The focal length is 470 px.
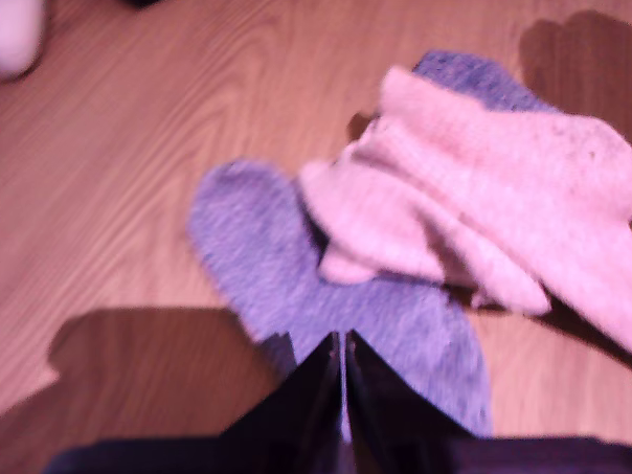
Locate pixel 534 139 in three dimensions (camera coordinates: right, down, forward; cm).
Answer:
(10.7, -4.8, 23.3)

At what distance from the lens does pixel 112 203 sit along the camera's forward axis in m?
0.265

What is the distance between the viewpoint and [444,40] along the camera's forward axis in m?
0.352

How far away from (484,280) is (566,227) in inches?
2.09

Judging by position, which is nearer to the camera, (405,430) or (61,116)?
(405,430)

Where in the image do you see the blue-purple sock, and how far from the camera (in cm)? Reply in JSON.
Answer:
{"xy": [299, 270], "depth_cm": 23.9}

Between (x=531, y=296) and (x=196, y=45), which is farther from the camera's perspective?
(x=196, y=45)

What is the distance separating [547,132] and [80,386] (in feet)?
0.827

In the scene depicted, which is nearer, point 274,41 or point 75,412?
point 75,412

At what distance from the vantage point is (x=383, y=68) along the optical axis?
33.3 cm

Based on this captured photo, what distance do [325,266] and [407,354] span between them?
0.057 meters

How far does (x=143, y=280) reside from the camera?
243 mm

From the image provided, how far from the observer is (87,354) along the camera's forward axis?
0.733ft

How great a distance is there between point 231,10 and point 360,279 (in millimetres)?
236

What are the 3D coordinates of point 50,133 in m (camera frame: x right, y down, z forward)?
(-0.157, -0.061, 0.286)

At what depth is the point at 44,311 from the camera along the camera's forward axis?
232 mm

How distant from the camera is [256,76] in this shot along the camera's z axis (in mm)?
320

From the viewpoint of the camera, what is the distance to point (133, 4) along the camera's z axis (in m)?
0.342
